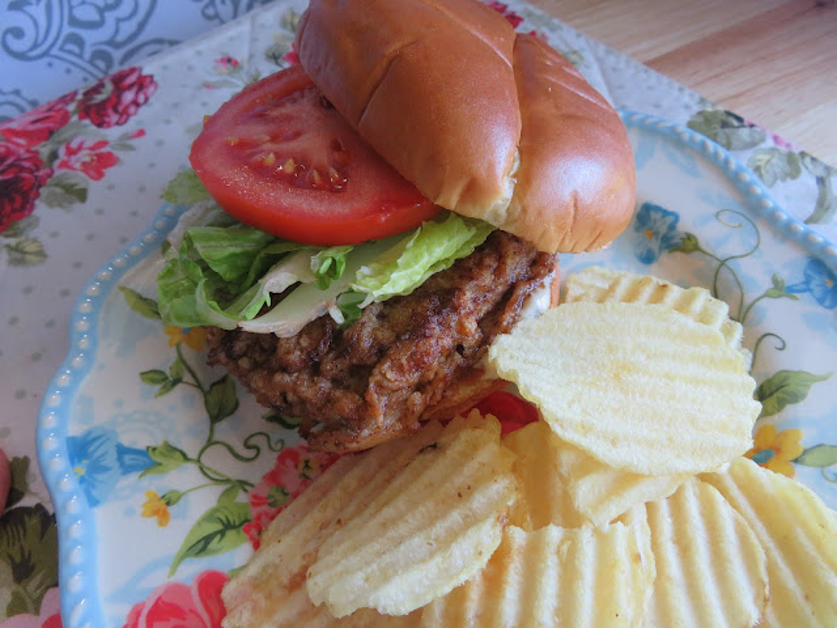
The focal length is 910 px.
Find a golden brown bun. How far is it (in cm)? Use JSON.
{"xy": [566, 158], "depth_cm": 23.8}
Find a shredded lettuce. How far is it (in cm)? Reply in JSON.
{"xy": [298, 272], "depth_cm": 25.2}
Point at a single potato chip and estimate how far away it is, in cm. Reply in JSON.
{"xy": [633, 386], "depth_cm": 24.7}
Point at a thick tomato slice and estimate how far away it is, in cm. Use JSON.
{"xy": [302, 168], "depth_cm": 24.8}
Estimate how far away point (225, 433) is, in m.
0.278
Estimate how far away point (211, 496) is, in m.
0.263
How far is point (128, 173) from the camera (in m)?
0.367
